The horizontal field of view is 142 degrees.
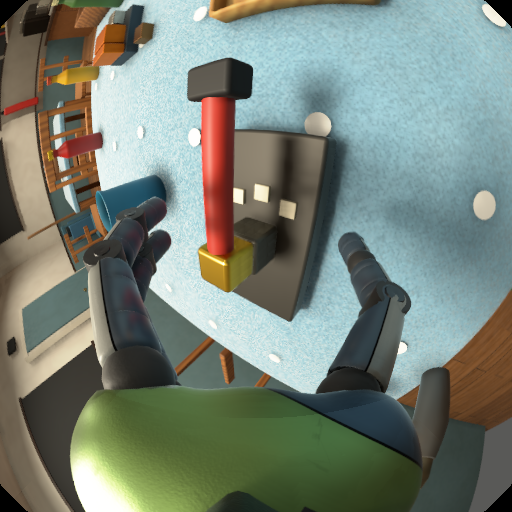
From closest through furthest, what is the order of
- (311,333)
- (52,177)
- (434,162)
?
1. (434,162)
2. (311,333)
3. (52,177)

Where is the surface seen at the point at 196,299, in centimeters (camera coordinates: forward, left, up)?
(46.5, 14.0, -10.2)

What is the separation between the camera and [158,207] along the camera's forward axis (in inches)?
4.21

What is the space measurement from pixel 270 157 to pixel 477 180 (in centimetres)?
19.2

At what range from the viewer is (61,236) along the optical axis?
3121 millimetres

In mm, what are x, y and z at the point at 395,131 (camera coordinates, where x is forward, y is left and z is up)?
(123, -117, 104)

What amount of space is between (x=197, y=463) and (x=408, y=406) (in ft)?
7.24

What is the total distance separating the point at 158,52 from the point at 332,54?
0.29 metres

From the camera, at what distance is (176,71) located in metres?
0.20

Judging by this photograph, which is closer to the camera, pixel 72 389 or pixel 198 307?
pixel 198 307

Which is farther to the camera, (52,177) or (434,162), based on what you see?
(52,177)

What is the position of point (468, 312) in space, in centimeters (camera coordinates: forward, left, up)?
(13.5, -23.5, -6.3)

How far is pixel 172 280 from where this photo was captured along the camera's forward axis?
1.644 ft

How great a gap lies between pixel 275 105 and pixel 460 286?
267 mm

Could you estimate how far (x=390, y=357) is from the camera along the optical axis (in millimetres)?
52

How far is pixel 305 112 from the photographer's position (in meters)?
0.16

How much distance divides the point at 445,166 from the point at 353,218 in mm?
105

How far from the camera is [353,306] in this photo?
0.751ft

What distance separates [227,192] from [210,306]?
352 millimetres

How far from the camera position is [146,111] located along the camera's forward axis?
0.908ft

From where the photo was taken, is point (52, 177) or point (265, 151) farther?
point (52, 177)

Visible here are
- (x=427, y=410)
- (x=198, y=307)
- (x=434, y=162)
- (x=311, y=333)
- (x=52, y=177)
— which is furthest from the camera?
(x=52, y=177)

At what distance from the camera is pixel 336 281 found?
22.9 centimetres
